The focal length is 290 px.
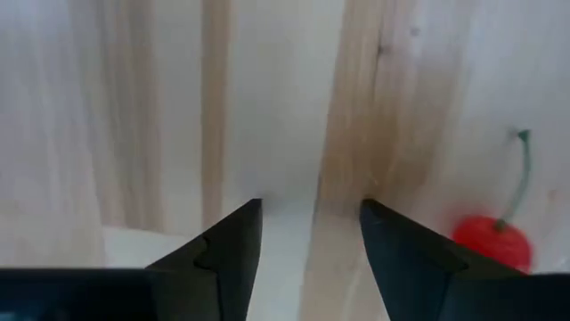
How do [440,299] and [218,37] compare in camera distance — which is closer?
[440,299]

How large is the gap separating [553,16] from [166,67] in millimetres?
117

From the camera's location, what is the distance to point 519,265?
0.100 meters

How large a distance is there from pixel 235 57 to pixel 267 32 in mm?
13

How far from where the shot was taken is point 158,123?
0.103 meters

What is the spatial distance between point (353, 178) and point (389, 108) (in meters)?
0.027

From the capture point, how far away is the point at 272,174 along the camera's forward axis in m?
0.106

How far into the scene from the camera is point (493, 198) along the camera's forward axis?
0.338 feet

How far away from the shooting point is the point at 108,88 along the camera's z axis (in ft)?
0.326

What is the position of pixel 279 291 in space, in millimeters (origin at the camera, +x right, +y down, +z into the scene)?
(-3, 56, 126)

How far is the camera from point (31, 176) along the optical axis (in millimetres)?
115

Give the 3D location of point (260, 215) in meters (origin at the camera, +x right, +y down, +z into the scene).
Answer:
(-0.009, 0.019, 0.103)

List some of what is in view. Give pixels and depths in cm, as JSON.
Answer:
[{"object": "cherry", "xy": [492, 241], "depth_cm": 10.1}]

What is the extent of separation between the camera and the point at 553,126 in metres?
0.093

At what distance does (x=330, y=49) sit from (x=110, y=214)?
0.350ft

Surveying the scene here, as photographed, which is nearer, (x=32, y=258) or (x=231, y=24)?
(x=231, y=24)

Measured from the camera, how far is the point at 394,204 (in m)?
0.107

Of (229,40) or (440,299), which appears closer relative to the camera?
(440,299)
